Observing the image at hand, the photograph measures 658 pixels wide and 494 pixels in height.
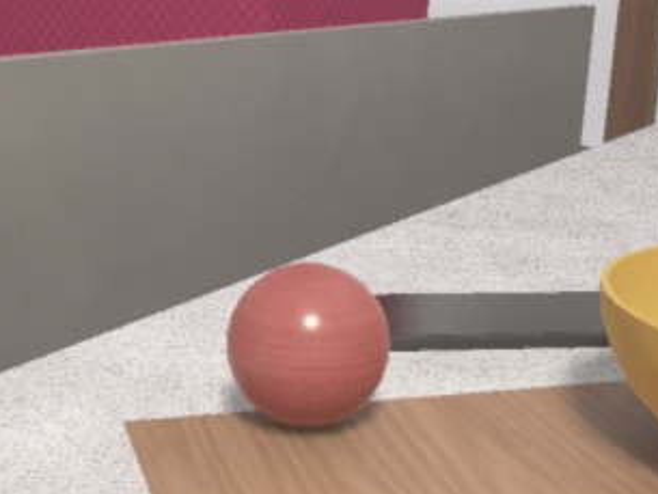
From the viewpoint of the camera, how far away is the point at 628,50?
2.38m

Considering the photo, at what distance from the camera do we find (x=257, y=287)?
47.3cm

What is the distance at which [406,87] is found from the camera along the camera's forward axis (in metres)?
1.21

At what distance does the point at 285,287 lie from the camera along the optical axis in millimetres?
464

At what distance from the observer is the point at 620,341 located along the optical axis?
1.463ft
